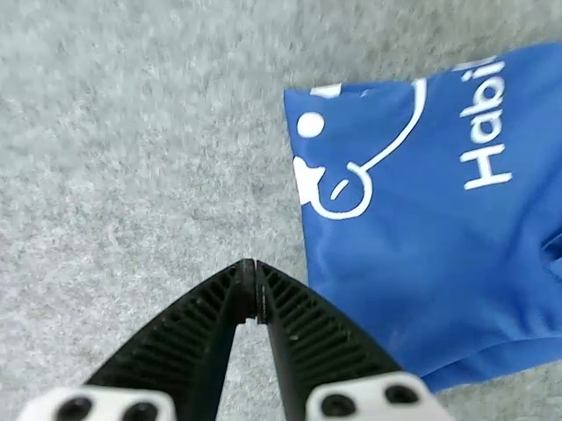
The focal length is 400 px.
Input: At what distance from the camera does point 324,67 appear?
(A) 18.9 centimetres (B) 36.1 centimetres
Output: A
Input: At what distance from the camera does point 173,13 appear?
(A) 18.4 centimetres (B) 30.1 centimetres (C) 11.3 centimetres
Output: A
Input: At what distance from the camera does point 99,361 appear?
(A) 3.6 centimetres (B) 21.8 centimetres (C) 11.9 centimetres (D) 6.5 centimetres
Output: B
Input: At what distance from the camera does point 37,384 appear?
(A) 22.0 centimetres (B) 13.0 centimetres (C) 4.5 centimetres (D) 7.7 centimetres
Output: A
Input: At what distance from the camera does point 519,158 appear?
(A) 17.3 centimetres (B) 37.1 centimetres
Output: A
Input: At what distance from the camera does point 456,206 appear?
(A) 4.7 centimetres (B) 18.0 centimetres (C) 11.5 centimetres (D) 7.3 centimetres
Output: B
